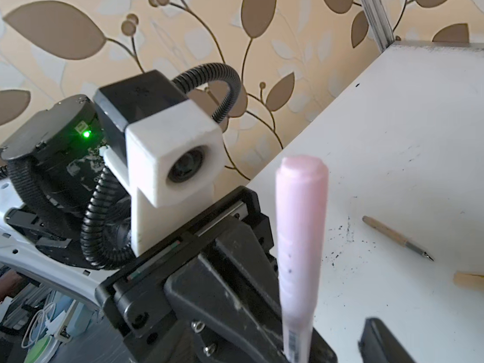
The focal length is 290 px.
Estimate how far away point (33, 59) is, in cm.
55.6
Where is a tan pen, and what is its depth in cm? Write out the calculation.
Position in the image: (395, 236)
Edge pixels: (363, 217), (433, 259)
Size in the image = √((433 - 363)² + (259 - 217)²) = 82 px
True size ≈ 11.6 cm
Distance from the camera = focal length · true size / size in the image = 290 · 11.6 / 82 = 41.0 cm
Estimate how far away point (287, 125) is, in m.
0.823
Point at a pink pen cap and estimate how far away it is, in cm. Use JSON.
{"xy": [303, 171], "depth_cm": 7.1}
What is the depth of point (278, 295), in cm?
14.3
